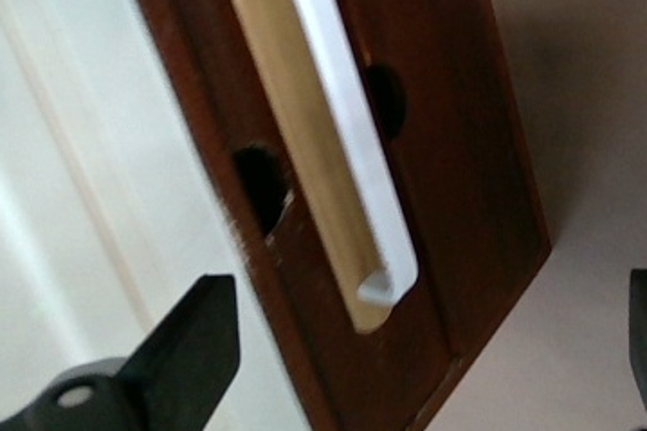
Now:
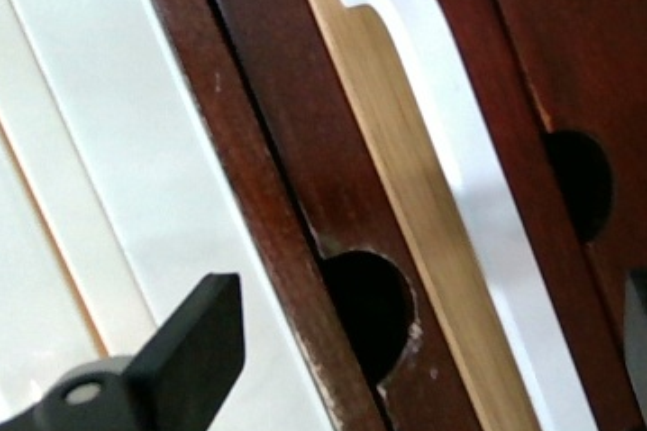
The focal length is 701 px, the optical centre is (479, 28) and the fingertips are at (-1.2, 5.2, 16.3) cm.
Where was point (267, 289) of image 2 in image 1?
[199, 171]
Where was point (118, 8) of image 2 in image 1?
out of view
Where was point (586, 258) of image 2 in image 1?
[390, 150]
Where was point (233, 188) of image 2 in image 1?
[178, 102]
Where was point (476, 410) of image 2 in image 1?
[326, 247]
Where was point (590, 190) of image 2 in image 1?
[392, 105]
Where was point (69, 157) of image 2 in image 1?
[71, 82]
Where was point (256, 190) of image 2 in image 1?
[192, 104]
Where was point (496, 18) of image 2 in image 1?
out of view
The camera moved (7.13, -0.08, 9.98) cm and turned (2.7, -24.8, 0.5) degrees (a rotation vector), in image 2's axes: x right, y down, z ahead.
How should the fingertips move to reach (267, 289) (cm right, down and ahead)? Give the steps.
In image 1: (199, 171)
Lens distortion: small
Corrected for the turn = (199, 171) rotated by (-2.7, 24.8, -0.5) degrees = (516, 196)
Disparity in x = 516 − 267 = 249 px
Pixels from centre = 516 − 479 = 37 px
Depth = (focal length × move right − pixels from centre × move ahead) / disparity = (701 × 7.13 − 37 × 9.98) / 249 = (4998.13 − 369.26) / 249 = 4628.87 / 249 = 18.6 cm
Right of the camera = (x − centre x) × depth / focal length = (267 − 479) × 18.6 / 701 = -5.6 cm
Down from the camera = (y − centre y) × depth / focal length = (289 − 28) × 18.6 / 701 = 6.9 cm
From the fingertips = (right, down, depth) − fingertips = (-5.6, 6.9, 18.6) − (-1.2, 5.2, 16.3) = (-4.4, 1.7, 2.3) cm
Between the fingers? no
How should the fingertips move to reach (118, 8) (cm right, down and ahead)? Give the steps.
In image 1: out of view, so can't triangulate
Estimated depth ≈ 17.3 cm
Right of the camera = (x − centre x) × depth / focal length = (118 − 479) × 17.3 / 701 = -8.9 cm
Down from the camera = (y − centre y) × depth / focal length = (8 − 28) × 17.3 / 701 = -0.5 cm
From the fingertips = (right, down, depth) − fingertips = (-8.9, -0.5, 17.3) − (-1.2, 5.2, 16.3) = (-7.7, -5.7, 1.0) cm
Between the fingers? no
